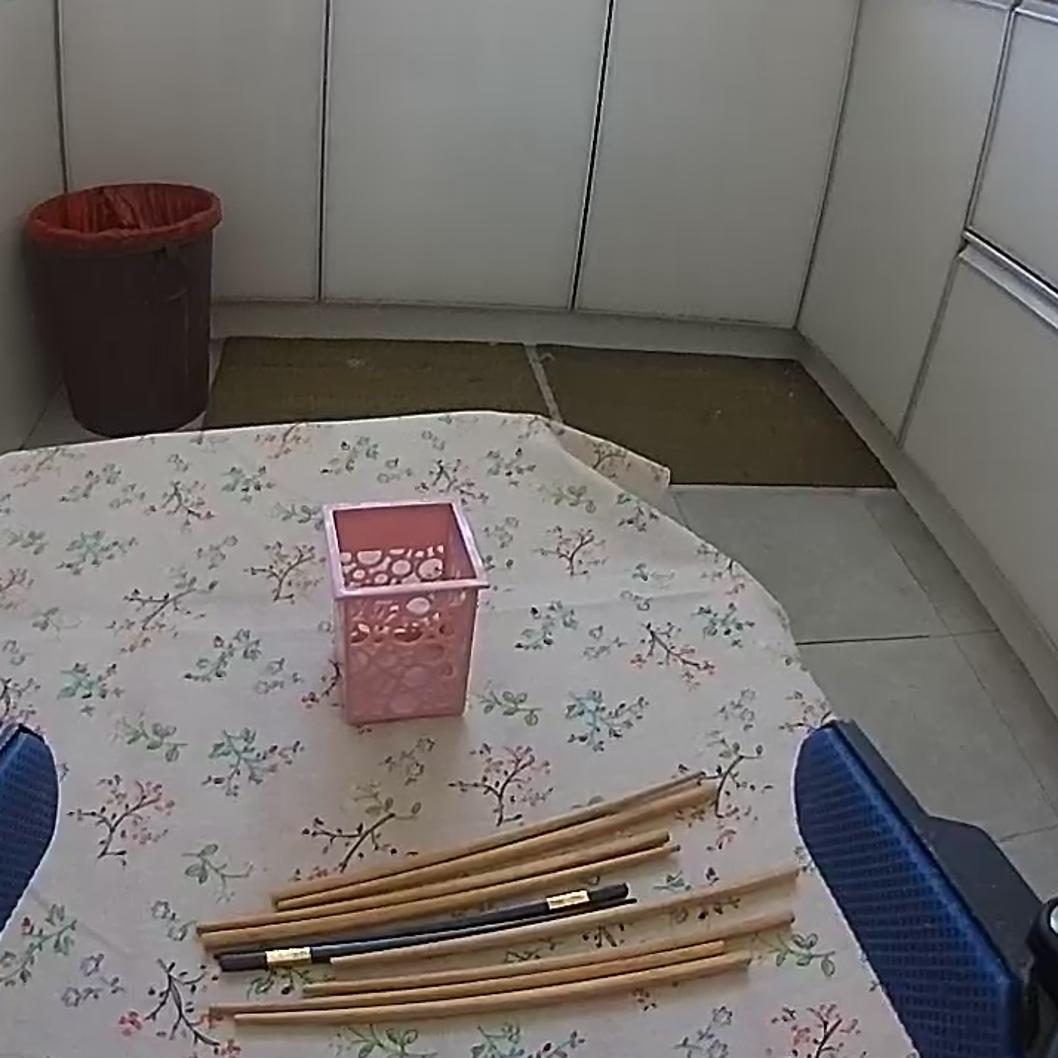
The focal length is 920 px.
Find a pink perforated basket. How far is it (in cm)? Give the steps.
Position in the image: (418, 646)
Edges: (399, 503), (422, 716)
Apparent size = sqrt((422 - 399)^2 + (716 - 503)^2) = 214 px
Real size: about 12.1 cm
Depth = focal length * real size / apparent size = 920 * 12.1 / 214 = 52.0 cm
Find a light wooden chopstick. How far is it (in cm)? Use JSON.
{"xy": [682, 900], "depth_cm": 40.8}
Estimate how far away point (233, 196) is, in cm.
131.5
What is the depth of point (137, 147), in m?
1.255
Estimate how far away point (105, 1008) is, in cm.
34.0
